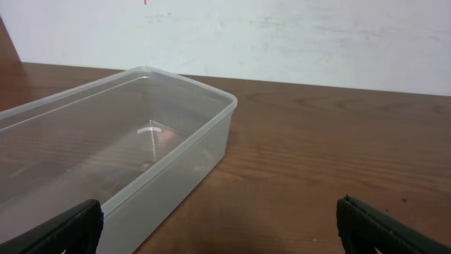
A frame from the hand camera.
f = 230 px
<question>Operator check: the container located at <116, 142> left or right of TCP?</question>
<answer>left</answer>
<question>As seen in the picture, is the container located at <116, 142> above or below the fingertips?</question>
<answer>above</answer>
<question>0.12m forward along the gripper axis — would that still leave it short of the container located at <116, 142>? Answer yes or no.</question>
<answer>yes</answer>
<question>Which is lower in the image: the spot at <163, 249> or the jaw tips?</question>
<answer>the spot at <163, 249></answer>
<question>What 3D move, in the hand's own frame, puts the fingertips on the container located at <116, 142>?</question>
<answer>0.174m to the left, 0.106m down, 0.242m forward</answer>
